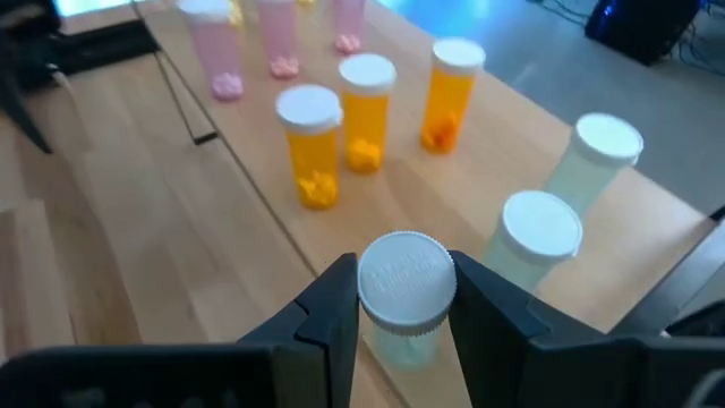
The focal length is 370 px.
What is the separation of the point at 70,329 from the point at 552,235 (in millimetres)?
361

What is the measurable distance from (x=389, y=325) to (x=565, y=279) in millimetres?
124

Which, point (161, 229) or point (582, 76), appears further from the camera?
point (582, 76)

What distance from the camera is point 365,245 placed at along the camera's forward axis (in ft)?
0.60

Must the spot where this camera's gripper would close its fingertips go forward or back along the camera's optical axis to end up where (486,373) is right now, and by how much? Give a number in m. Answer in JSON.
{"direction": "back", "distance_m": 0.035}

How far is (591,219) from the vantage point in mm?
200

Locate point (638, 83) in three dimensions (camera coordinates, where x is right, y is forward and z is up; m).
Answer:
(1.501, 2.029, 0.676)

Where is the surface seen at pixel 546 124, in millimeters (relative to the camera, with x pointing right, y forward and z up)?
(121, 250, 55)

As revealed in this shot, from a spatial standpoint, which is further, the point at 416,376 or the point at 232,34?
the point at 232,34

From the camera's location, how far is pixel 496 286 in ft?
0.27

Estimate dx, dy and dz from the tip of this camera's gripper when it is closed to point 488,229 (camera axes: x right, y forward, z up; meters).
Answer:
(0.053, 0.087, 0.005)

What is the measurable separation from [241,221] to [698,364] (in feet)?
1.21

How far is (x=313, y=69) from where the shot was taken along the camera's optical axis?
277mm

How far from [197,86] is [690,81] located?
8.961 feet

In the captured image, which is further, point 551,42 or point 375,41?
point 551,42

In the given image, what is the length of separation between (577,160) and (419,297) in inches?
4.20

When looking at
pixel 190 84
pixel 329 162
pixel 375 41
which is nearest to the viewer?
pixel 329 162

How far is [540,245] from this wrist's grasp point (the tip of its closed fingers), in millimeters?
45

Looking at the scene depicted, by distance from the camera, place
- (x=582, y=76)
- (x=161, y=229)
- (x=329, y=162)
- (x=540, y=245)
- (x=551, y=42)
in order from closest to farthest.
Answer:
(x=540, y=245) < (x=329, y=162) < (x=161, y=229) < (x=582, y=76) < (x=551, y=42)

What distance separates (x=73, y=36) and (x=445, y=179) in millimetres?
604

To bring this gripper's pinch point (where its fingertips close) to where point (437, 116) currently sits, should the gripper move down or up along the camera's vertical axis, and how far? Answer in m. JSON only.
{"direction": "up", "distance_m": 0.068}

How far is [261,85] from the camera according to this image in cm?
26.2

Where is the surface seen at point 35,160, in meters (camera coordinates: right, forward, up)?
(-0.372, 0.403, 0.049)

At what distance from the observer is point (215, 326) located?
30.2 cm

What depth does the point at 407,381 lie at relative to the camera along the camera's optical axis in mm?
146

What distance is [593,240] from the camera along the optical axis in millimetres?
191

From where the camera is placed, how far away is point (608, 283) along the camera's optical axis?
0.578 feet
